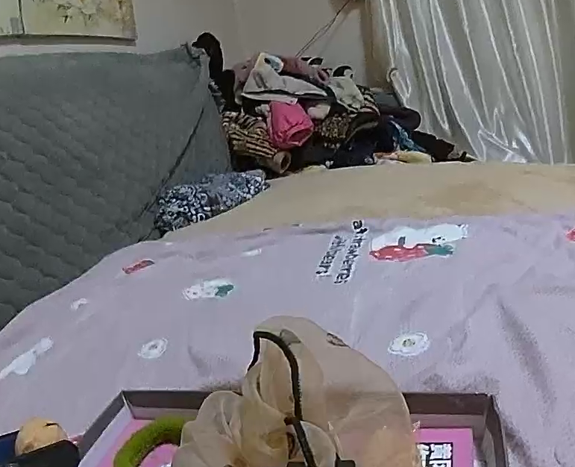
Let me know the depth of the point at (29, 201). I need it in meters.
0.874 m

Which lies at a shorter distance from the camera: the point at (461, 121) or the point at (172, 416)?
the point at (172, 416)

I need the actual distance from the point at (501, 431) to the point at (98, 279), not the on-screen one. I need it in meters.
0.712 m

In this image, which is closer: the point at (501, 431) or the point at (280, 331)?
the point at (280, 331)

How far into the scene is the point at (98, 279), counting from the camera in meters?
0.769 m

